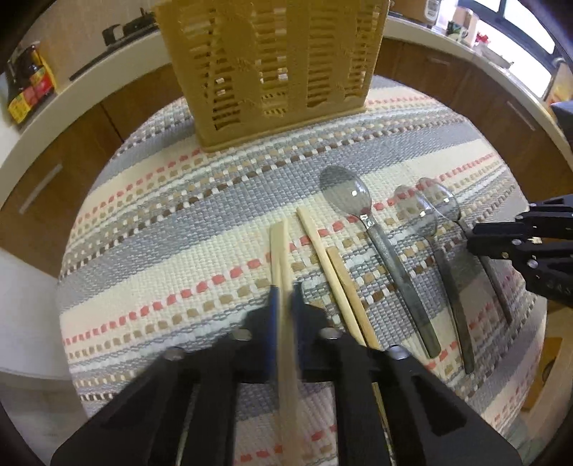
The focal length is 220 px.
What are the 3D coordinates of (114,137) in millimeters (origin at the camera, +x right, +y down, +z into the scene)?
(-262, -153, 234)

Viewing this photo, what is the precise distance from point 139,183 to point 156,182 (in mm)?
24

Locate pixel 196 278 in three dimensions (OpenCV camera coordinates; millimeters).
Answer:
(-62, 28, 142)

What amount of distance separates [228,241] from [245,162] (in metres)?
0.072

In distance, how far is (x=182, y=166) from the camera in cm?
18.3

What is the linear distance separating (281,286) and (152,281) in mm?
97

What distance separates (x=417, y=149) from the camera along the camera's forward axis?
0.619 feet

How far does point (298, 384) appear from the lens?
0.114m

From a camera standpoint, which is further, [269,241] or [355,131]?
[355,131]

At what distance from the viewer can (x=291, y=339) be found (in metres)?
0.122

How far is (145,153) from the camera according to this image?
194 mm

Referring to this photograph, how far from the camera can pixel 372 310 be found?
0.131 meters

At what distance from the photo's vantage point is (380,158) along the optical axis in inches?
7.16

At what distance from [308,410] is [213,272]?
0.112 m

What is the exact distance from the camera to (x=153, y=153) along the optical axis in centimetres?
19.3

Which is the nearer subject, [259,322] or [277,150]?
[259,322]

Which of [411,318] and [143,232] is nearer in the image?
[411,318]

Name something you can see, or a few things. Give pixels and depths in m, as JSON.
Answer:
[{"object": "woven striped mat", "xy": [161, 222], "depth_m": 0.160}, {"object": "tan slotted utensil basket", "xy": [265, 61], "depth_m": 0.124}]
